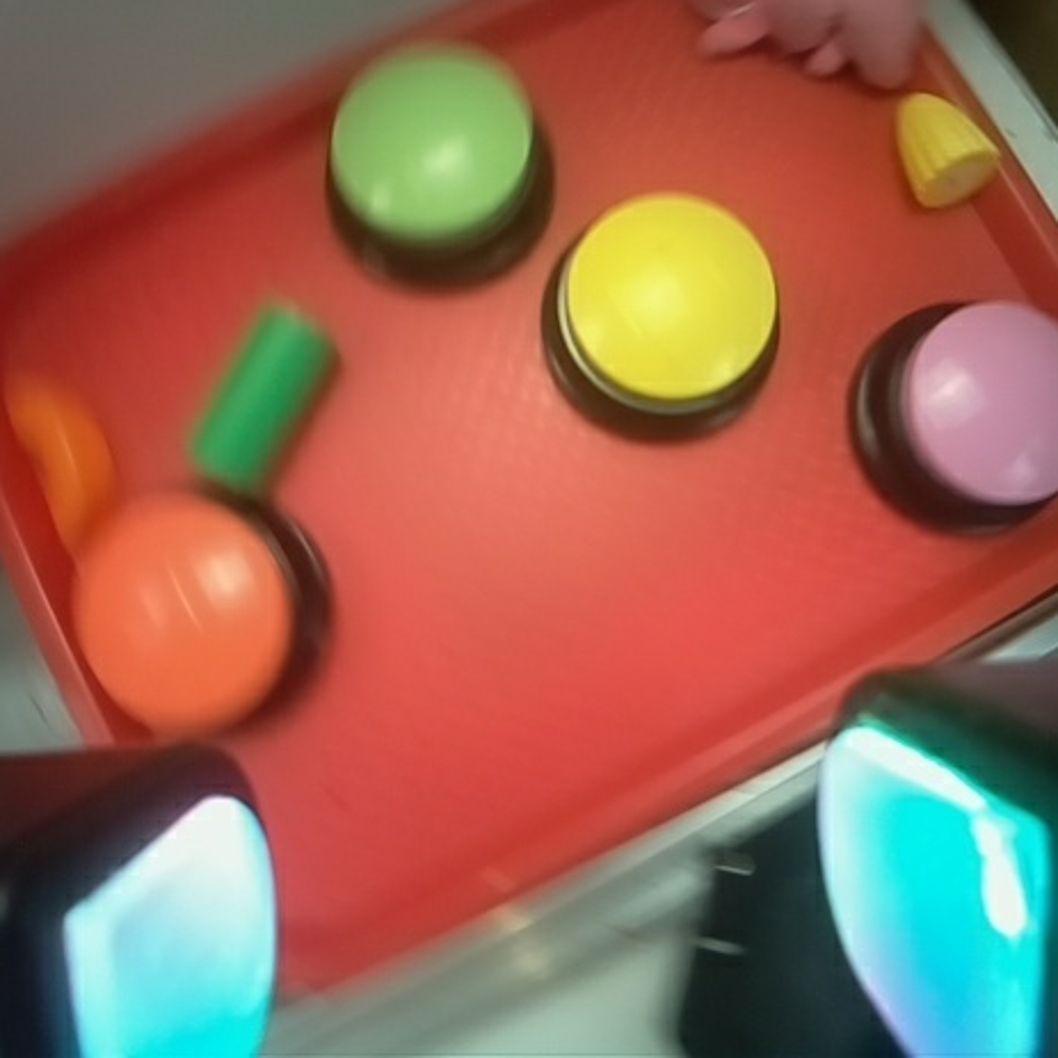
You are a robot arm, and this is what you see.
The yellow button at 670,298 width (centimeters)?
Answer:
8.2
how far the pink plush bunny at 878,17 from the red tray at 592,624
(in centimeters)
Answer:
28.4
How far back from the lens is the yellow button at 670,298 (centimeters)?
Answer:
28.5
